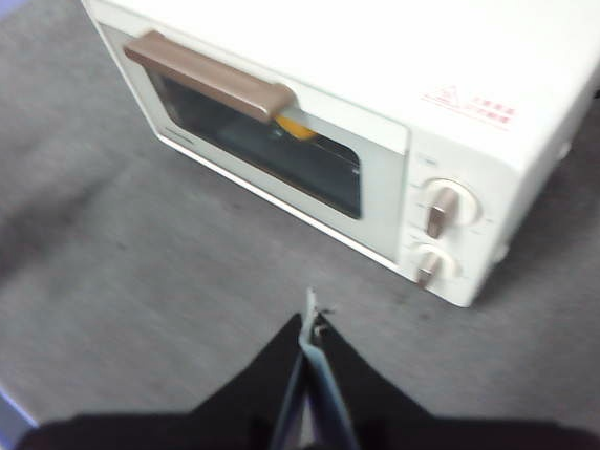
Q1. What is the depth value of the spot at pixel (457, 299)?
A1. 36 cm

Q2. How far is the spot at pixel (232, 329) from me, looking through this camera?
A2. 41 cm

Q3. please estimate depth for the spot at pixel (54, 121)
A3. 59 cm

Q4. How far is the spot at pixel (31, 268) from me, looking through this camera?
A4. 47 cm

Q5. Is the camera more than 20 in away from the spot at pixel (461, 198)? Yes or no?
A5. no

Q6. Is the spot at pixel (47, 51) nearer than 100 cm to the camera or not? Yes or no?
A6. yes

